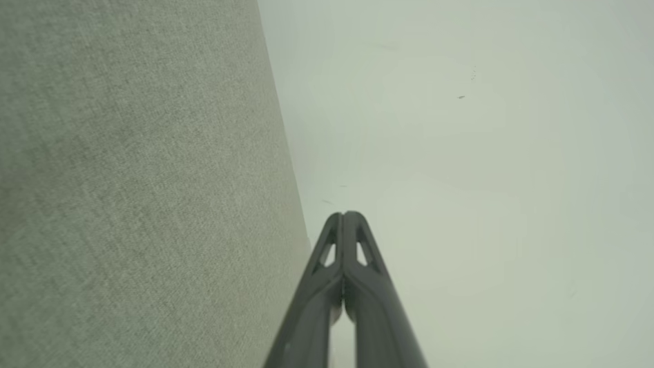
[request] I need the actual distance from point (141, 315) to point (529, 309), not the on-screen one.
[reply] 65.6 cm
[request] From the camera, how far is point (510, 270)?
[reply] 56.8 cm
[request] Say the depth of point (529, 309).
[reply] 58.8 cm
